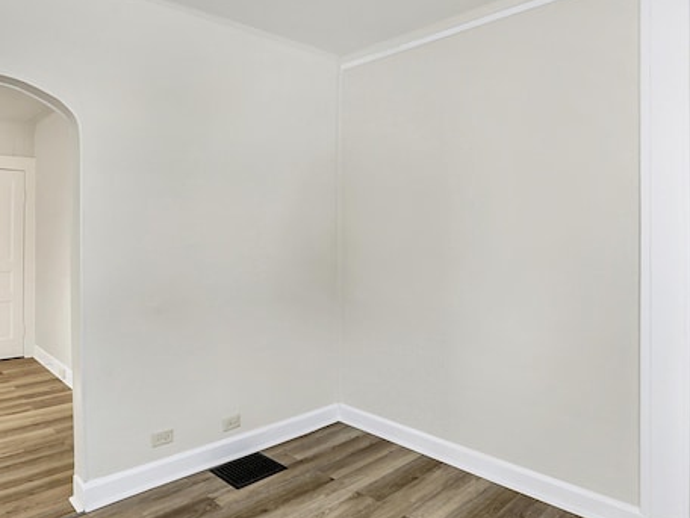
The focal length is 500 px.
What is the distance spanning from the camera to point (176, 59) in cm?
280

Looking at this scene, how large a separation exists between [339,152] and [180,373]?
1.93 metres

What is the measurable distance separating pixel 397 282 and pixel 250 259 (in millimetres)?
1004

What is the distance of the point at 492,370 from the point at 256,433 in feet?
5.10

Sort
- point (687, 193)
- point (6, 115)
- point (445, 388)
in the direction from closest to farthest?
point (687, 193) < point (445, 388) < point (6, 115)

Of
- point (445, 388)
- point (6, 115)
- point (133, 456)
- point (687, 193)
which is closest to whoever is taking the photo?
point (687, 193)

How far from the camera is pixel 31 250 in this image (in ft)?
18.4

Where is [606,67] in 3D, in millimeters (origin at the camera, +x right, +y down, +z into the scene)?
(1268, -938, 2488)

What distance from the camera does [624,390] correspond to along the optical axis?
2.51 meters

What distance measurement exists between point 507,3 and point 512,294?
1.62 meters

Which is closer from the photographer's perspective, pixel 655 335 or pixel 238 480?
pixel 655 335

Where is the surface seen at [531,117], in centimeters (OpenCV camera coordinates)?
(101, -77, 275)

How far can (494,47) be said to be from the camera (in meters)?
2.88

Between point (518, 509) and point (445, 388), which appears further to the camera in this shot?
point (445, 388)

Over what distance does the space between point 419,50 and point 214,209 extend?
1672mm

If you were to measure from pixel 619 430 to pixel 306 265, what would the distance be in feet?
6.80

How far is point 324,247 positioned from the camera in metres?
3.70

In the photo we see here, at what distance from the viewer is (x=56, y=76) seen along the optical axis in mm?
2356

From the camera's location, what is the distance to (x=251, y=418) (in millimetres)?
3289

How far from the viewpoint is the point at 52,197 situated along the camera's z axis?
5.12 meters

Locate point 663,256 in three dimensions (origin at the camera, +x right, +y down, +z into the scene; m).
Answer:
(1.44, -0.01, 2.36)

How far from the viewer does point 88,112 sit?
97.1 inches

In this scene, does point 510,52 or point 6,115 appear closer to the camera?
point 510,52
